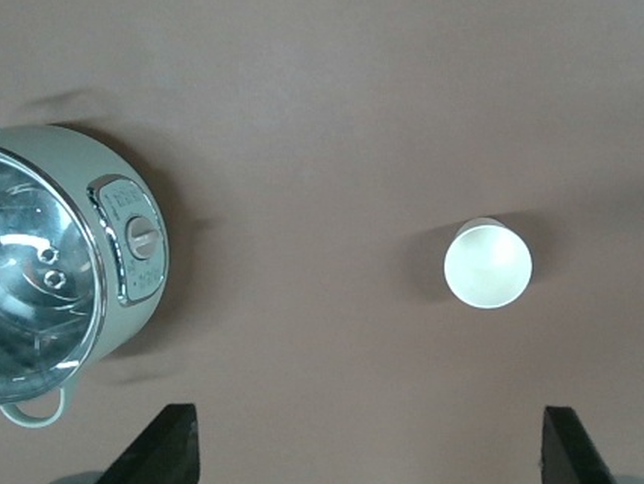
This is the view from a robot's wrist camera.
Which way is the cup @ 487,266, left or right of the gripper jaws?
Right
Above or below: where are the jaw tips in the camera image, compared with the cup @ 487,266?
Below
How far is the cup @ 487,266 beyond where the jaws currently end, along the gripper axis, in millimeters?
Around 354 millimeters
